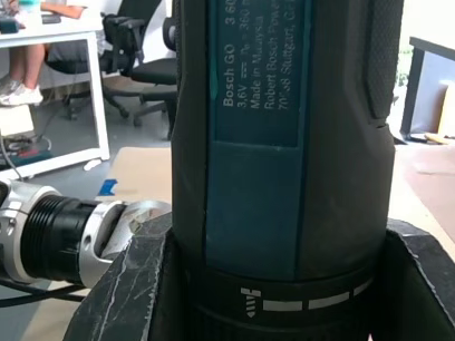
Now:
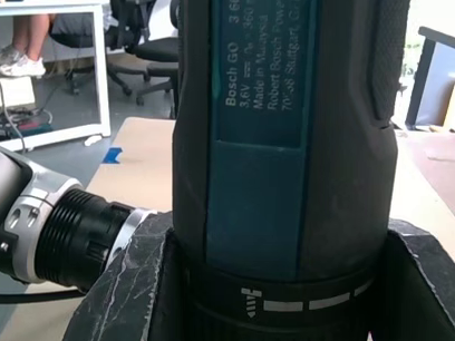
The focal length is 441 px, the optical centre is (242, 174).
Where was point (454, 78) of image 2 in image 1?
[445, 85]
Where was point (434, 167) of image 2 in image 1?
[424, 181]
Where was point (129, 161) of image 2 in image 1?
[124, 191]
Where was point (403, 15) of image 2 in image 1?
on the gripper
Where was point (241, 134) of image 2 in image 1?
moved
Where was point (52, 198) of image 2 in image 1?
moved
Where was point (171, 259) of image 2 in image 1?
on the gripper
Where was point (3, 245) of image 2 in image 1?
moved
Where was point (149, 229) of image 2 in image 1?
on the gripper
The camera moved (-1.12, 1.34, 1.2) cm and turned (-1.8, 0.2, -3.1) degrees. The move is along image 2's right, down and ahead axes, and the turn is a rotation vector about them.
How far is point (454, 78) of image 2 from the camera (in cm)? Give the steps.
Same point in image 1: (445, 85)
Lens distortion: small
Without the rotation = (445, 85) rotated by (1.8, -0.2, 3.1) degrees = (449, 82)
Disparity in x = 449 − 454 = -5 px, too small to triangulate
Depth ≈ 156.8 cm
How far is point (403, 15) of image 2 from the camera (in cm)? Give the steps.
Same point in image 1: it moves with the camera, so can't triangulate
Depth ≈ 6.3 cm
